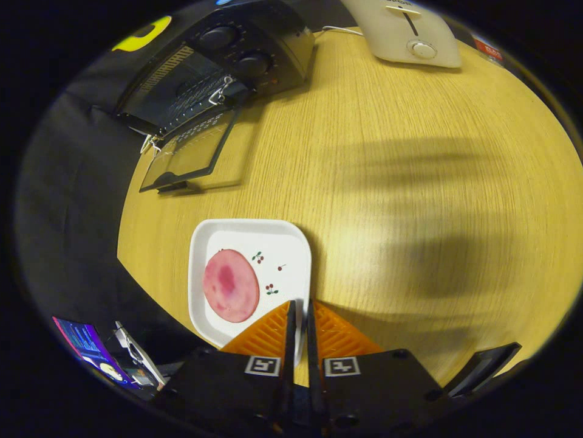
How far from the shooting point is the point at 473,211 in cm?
9.7

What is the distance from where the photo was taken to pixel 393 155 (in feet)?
0.456

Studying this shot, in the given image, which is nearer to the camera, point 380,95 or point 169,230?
point 380,95

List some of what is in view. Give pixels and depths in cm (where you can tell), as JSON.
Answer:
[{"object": "round wooden table", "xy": [399, 182], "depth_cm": 13.4}, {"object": "white toaster", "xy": [405, 30]}]

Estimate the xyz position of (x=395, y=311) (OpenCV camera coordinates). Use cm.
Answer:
(7.8, 8.1, 11.7)

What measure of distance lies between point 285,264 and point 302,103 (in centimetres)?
21.4

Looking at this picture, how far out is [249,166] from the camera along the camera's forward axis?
222 mm

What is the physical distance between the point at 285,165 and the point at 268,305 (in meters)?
0.156

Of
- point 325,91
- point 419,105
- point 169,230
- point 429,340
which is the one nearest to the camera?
point 429,340

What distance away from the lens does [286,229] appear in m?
0.158

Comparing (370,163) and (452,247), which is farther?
(370,163)

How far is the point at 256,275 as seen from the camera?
17.2cm

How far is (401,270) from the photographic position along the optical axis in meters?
0.123

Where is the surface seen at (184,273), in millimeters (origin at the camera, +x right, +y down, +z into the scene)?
(-158, 89, 244)

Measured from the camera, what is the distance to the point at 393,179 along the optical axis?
0.449ft

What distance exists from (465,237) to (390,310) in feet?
0.283

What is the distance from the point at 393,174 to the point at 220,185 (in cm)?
20.3

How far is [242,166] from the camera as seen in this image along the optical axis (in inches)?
8.98
